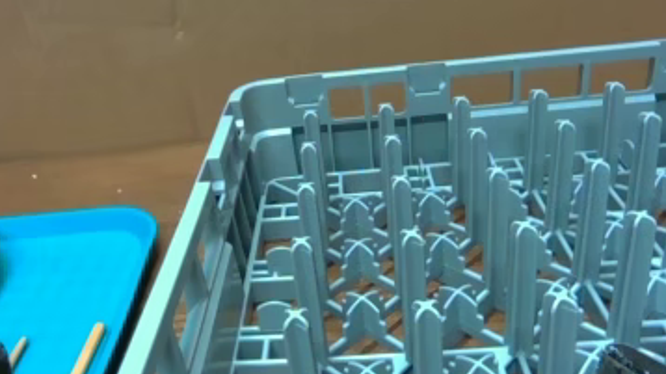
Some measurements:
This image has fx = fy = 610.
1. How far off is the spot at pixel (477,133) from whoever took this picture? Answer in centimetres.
approx. 38 centimetres
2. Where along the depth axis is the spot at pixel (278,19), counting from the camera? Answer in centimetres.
approx. 59 centimetres
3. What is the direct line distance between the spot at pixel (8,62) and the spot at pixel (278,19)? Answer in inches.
approx. 11 inches
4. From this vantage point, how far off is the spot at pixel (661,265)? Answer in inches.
approx. 15 inches
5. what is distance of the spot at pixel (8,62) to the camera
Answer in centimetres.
approx. 60 centimetres
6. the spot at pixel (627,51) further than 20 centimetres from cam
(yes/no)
yes
